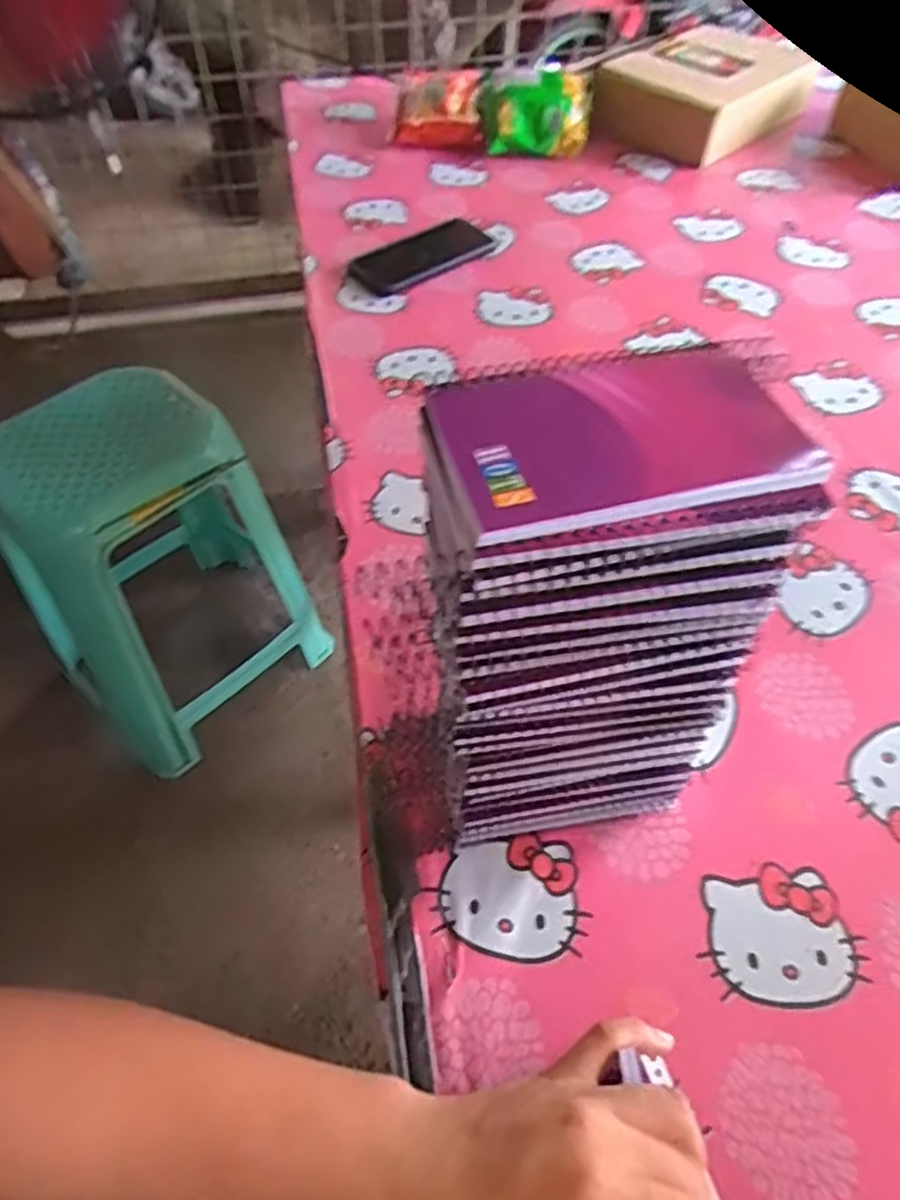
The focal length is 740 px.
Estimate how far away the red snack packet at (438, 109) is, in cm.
102.2
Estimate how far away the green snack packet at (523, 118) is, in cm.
100.9
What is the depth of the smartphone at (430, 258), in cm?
84.2
